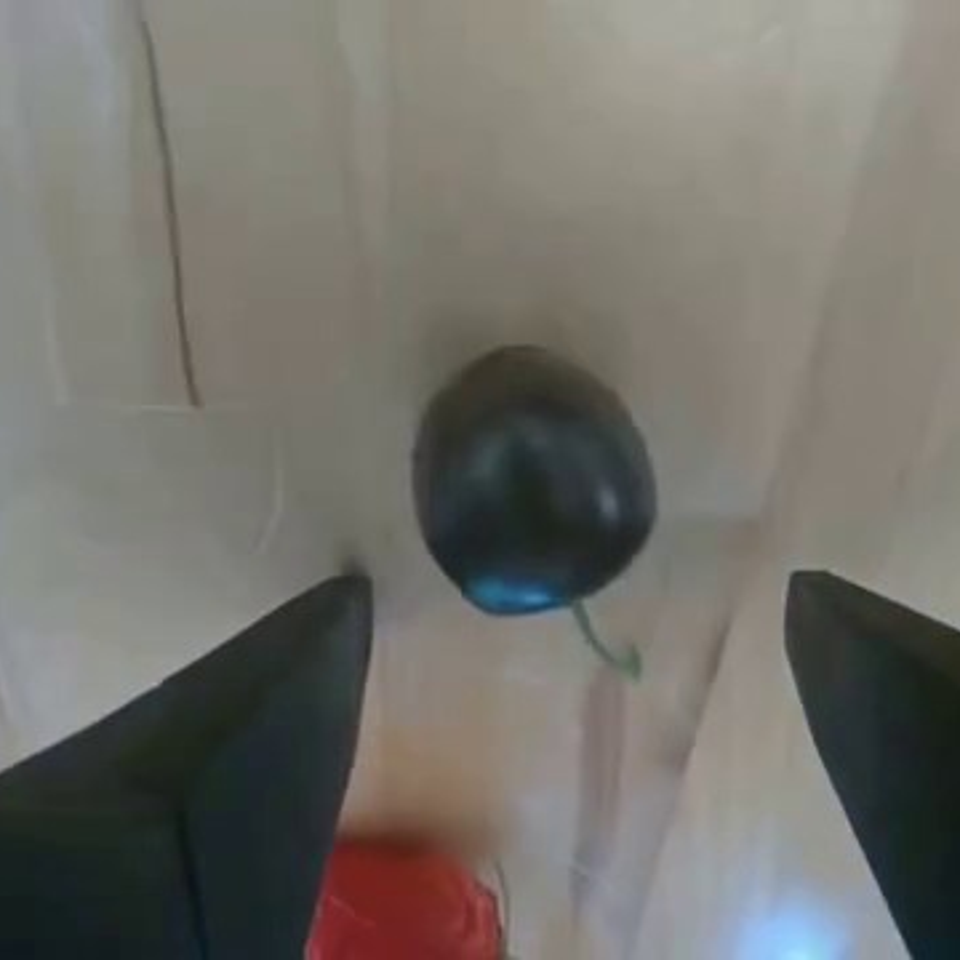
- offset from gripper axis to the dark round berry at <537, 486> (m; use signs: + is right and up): [-0.007, 0.025]
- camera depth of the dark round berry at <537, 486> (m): 0.087
